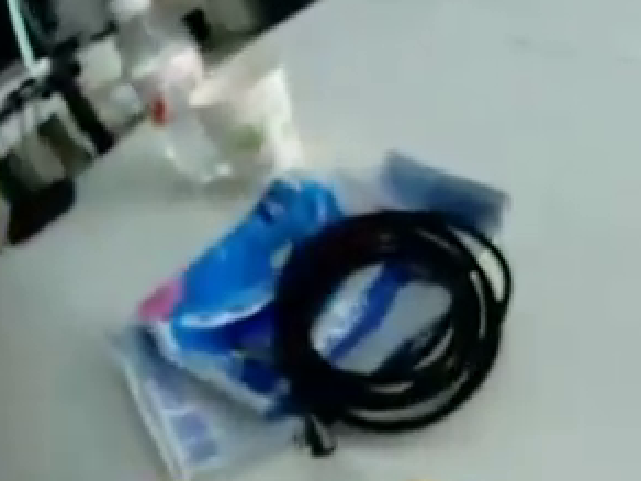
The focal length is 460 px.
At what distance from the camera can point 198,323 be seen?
0.664ft

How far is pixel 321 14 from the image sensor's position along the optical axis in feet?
2.385

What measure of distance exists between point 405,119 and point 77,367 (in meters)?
0.301

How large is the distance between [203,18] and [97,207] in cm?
408.7

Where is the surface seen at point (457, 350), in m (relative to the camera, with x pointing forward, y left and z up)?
(0.178, -0.055, -0.043)

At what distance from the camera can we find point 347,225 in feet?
0.777

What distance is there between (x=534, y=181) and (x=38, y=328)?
1.205 feet

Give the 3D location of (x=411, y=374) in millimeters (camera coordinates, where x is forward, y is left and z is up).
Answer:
(174, -36, -51)

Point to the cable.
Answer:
(394, 317)

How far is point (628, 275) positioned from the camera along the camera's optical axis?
0.192 m

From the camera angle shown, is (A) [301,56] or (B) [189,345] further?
(A) [301,56]

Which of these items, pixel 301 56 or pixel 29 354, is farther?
pixel 301 56

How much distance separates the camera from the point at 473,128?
0.325m

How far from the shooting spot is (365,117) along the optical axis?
38.3cm

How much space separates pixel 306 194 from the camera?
9.81 inches

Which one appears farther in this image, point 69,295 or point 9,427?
point 69,295

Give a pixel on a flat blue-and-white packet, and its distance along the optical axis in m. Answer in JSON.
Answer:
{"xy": [187, 403], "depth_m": 0.203}

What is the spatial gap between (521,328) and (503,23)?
43.0 cm

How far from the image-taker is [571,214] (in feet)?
0.767
